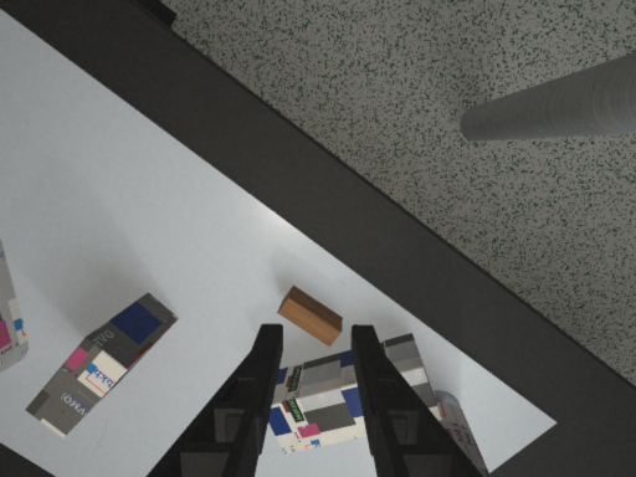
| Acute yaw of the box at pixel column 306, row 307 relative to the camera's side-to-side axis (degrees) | 34 |
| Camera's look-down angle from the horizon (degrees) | 73 |
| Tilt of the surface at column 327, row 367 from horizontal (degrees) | 90 |
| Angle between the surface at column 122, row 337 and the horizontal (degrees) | 90 |
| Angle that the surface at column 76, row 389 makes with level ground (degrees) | 0 |
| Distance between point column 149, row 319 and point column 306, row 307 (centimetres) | 13.8 |
